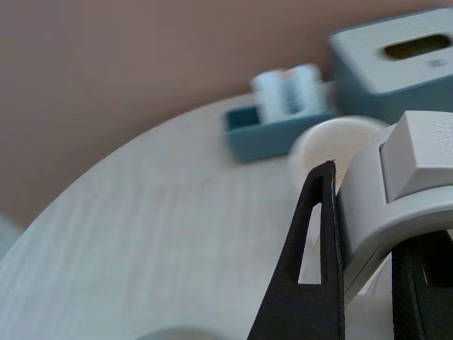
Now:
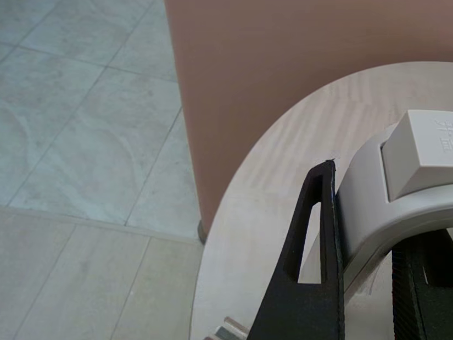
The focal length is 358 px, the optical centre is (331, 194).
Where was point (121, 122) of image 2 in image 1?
hidden
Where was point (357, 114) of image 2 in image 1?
[94, 209]
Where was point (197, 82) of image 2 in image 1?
[5, 207]
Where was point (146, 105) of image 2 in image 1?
hidden
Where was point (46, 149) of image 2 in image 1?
out of view
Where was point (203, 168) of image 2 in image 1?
hidden
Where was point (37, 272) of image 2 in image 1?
out of view
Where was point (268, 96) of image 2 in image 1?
hidden
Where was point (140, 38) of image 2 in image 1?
hidden
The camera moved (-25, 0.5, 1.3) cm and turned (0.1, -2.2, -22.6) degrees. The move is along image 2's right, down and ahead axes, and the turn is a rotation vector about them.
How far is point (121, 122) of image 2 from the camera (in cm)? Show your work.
Same point in image 1: hidden, so can't triangulate
Depth ≈ 120.9 cm
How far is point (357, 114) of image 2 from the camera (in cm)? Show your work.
Same point in image 1: (94, 209)
Lens distortion: small
Without the rotation = (94, 209) rotated by (-0.1, 2.2, 22.6) degrees = (125, 122)
Disparity in x = 125 - 357 = -232 px
Pixels from centre = 125 - 331 = -206 px
Depth = (focal length × move right - pixels from centre × move ahead) / disparity = (358 × (-25) - (-206) × 1.3) / (-232) = (-8950 - (-267.8)) / (-232) = -8682.2 / (-232) = 37.4 cm
